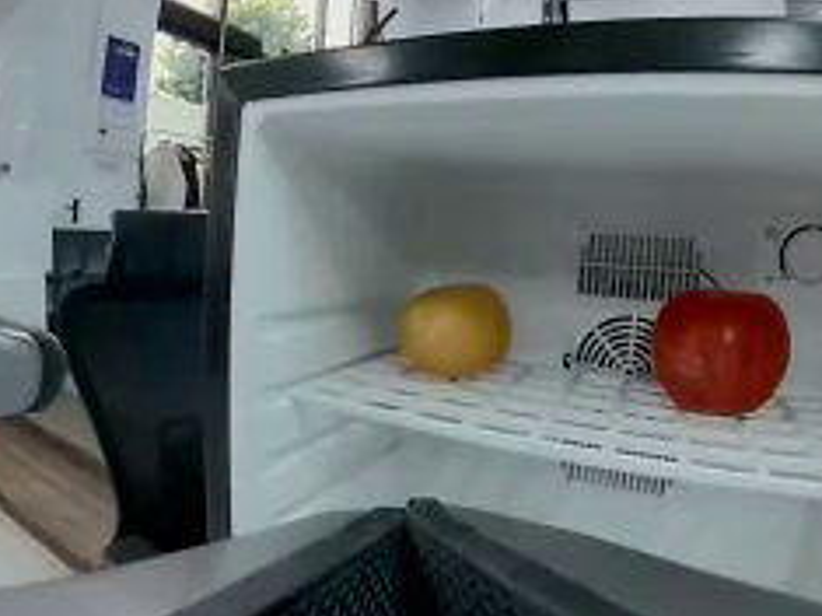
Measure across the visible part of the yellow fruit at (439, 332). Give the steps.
Real size: about 6.7 cm
Edges: (400, 332), (508, 332)
Apparent size = 508 - 400 = 108 px
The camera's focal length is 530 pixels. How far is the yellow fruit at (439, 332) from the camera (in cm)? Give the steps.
Depth = focal length * real size / apparent size = 530 * 6.7 / 108 = 32.9 cm
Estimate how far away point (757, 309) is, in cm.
25.0
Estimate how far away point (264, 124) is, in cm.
26.0
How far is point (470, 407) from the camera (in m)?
0.278
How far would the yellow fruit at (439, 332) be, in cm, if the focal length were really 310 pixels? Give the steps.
Depth = focal length * real size / apparent size = 310 * 6.7 / 108 = 19.2 cm
